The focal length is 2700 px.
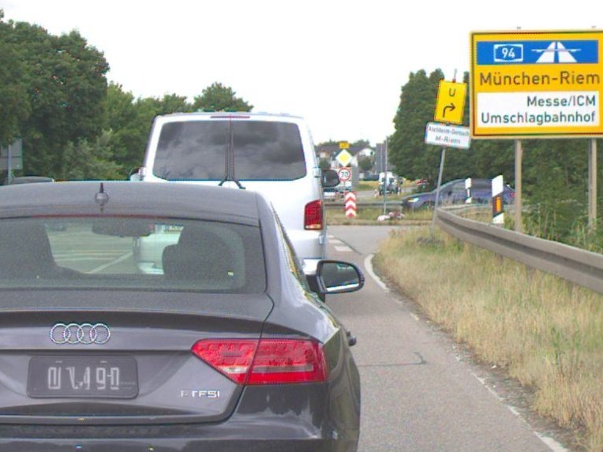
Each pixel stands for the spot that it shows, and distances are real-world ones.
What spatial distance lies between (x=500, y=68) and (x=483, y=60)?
0.25 metres

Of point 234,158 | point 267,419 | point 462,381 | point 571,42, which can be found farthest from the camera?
point 571,42

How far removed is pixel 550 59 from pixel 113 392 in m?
29.6

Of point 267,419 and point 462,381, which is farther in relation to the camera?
point 462,381

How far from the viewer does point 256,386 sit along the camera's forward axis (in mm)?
8314

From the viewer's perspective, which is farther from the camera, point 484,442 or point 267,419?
point 484,442

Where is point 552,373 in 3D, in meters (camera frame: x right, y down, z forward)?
(1.63, 0.95, 17.63)

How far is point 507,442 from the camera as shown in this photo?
1428 cm

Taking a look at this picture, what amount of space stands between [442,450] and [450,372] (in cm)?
510

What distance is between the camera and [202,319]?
843cm

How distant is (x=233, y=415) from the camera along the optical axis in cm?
827

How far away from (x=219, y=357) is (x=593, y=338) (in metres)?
11.0

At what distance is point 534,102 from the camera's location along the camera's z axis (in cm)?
3759

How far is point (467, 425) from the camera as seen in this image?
15.3 m

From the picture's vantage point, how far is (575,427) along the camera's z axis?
49.0 feet

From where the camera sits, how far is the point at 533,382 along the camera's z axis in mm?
18016

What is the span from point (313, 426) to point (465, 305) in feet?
56.3

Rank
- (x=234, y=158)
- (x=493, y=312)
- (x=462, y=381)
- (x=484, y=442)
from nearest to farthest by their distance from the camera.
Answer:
1. (x=484, y=442)
2. (x=462, y=381)
3. (x=493, y=312)
4. (x=234, y=158)

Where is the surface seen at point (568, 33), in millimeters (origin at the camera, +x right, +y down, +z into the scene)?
(3709, -2653, 37538)

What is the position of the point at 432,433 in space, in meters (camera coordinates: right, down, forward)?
(0.71, 1.12, 14.80)

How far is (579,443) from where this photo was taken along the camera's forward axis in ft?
46.8

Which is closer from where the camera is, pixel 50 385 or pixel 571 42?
pixel 50 385

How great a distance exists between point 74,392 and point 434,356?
12310 mm
